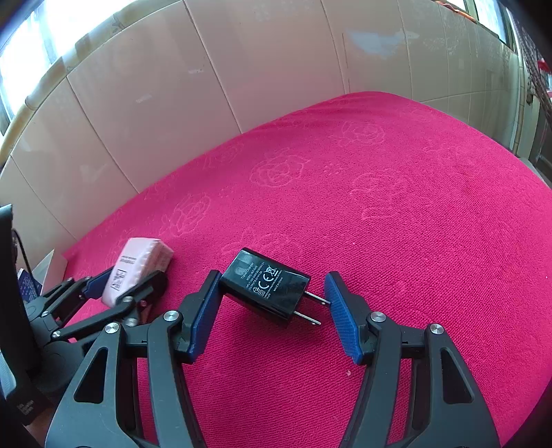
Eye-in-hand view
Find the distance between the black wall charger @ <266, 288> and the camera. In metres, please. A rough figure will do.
around 0.10m
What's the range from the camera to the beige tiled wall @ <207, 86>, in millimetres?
around 247mm
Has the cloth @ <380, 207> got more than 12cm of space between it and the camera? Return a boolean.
true
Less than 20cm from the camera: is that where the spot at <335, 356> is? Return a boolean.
true
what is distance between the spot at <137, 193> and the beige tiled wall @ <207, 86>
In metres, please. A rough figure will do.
around 0.21m
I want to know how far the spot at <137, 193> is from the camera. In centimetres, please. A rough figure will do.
around 31cm
